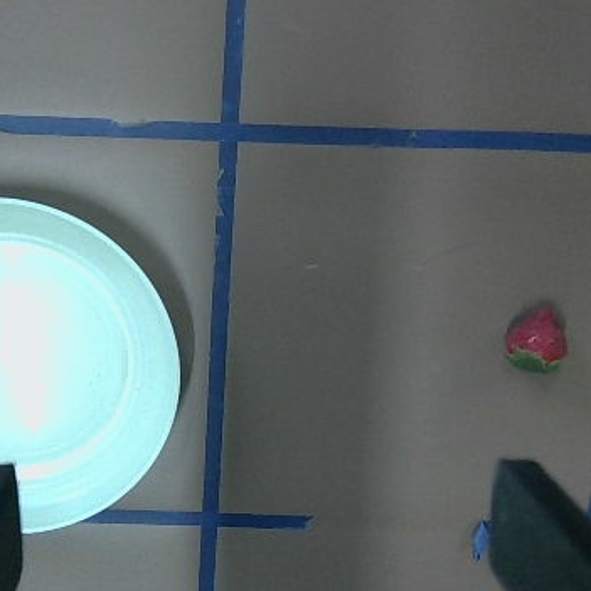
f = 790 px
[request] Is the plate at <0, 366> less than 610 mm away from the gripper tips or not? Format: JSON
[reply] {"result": true}
